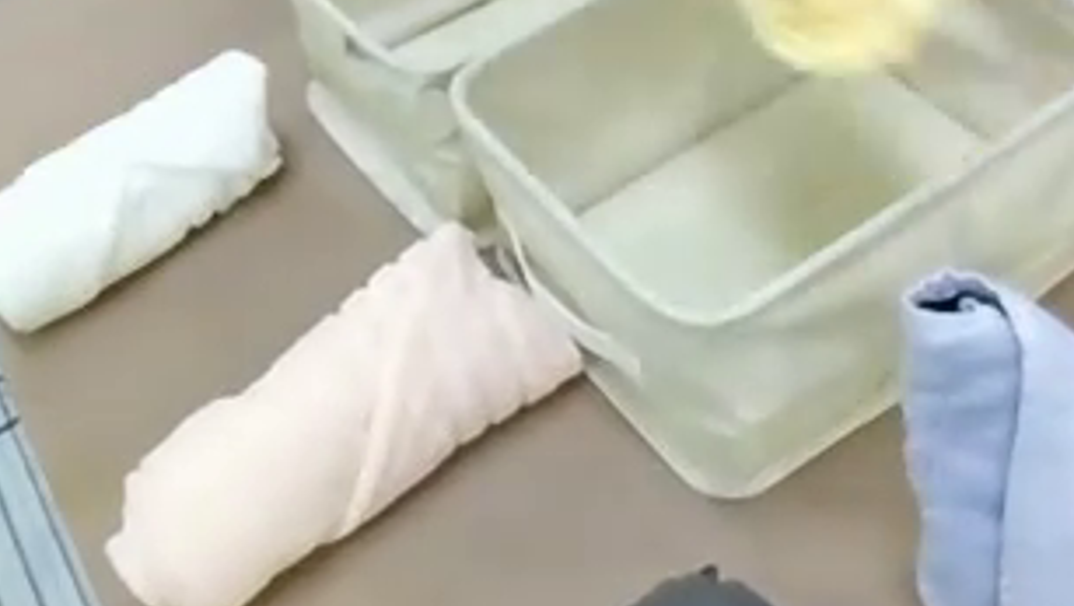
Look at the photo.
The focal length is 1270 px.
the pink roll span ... 23.9cm
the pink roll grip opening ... 8.8cm
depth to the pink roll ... 60.6cm
